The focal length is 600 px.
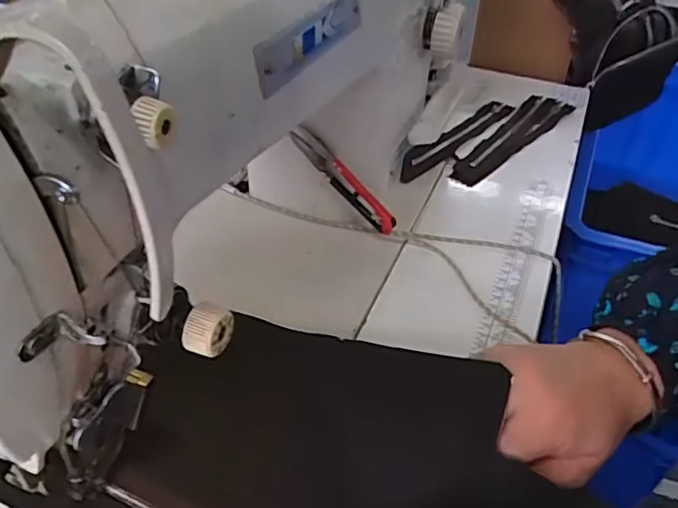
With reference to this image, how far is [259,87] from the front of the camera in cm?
26.5

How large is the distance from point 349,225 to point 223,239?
0.332 feet

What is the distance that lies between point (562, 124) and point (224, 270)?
38.5 centimetres

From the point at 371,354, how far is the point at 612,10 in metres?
0.505

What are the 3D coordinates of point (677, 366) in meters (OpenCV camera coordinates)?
(0.193, 0.064, 0.340)

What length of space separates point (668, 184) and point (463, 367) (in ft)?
2.921

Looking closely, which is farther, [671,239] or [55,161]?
[671,239]

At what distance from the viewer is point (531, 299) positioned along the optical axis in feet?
1.410

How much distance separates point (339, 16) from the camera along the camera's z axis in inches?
12.43

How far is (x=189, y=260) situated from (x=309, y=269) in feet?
0.314

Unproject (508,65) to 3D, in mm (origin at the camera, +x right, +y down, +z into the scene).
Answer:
(220, -245, 778)

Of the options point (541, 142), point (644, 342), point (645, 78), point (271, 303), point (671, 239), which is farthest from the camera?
point (671, 239)

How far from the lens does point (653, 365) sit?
13.24 inches

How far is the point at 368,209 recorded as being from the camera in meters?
0.456

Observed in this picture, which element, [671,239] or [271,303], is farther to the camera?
[671,239]

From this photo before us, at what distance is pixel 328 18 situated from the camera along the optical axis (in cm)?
30.6

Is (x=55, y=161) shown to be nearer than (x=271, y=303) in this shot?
Yes

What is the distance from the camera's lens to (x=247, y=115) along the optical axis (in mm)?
262

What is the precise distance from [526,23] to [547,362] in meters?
0.505

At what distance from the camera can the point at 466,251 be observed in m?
0.465

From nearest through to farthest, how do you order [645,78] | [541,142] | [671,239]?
[541,142] → [645,78] → [671,239]

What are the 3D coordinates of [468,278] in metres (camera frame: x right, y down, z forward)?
(0.096, 0.018, 0.443)

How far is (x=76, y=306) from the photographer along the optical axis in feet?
0.651
